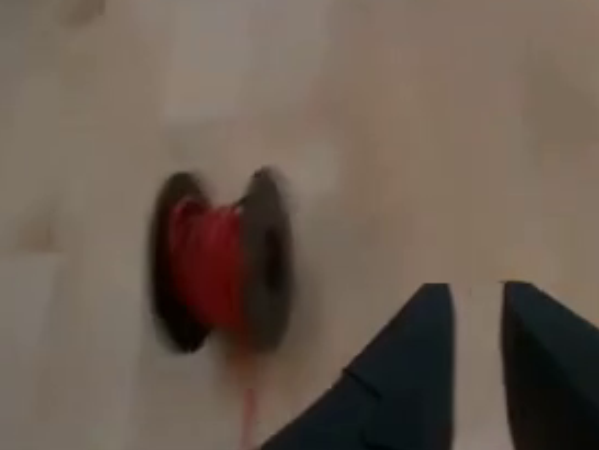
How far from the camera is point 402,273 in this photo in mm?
288

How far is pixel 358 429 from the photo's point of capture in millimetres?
62

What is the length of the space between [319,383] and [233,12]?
0.735 ft

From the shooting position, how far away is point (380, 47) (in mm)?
362

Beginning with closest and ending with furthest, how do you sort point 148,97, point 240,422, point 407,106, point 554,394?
1. point 554,394
2. point 240,422
3. point 407,106
4. point 148,97

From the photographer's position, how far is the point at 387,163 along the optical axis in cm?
32.0

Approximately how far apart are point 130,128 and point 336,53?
0.109m

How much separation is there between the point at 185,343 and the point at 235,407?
3.0 centimetres

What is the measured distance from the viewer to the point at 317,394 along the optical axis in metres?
0.268

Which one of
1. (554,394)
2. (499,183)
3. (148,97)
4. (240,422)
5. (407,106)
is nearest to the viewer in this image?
(554,394)

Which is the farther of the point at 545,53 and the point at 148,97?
the point at 148,97

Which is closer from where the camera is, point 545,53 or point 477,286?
point 477,286

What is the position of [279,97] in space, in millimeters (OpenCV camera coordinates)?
(-8, -63, 356)

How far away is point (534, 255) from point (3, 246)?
0.762 ft

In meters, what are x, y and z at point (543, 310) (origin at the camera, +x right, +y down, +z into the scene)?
(0.031, 0.011, 0.087)

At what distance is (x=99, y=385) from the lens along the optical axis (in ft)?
0.949

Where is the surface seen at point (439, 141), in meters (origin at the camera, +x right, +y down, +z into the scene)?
(0.065, -0.038, 0.320)

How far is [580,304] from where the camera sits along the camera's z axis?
263mm

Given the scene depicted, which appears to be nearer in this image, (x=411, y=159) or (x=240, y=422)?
(x=240, y=422)

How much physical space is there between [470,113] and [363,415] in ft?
0.924

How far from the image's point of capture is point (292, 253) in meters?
0.299

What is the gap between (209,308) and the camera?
254 mm

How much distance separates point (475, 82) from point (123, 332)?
0.194 meters
